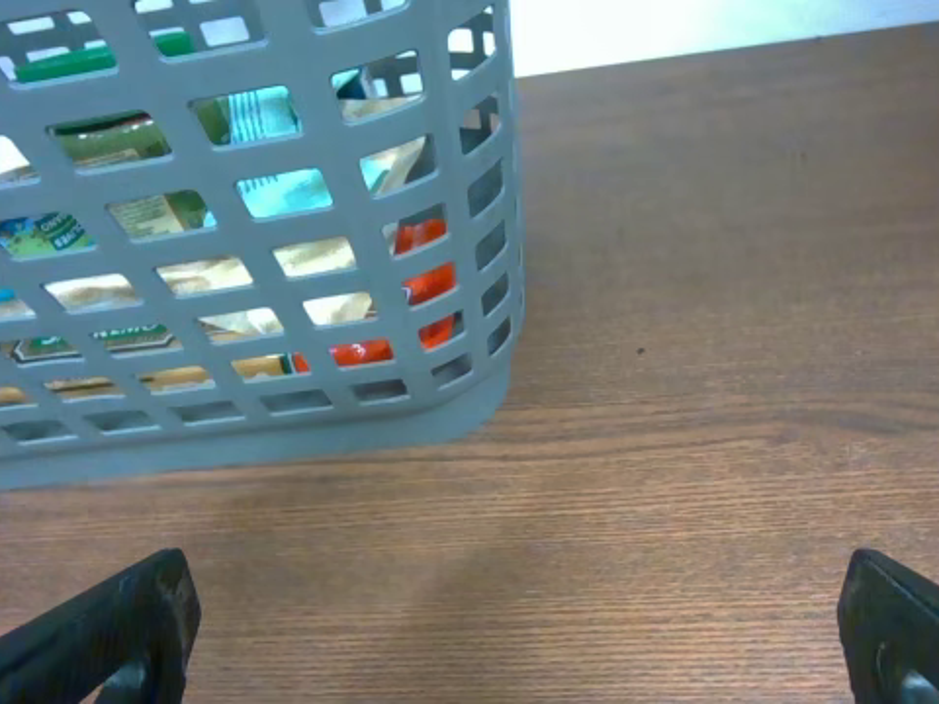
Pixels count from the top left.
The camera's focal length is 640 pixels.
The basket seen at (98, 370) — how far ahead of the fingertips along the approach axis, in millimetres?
About 130 millimetres, forward only.
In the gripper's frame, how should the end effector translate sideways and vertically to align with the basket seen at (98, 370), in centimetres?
It's 15.3 centimetres left and 3.0 centimetres down in the gripper's frame.
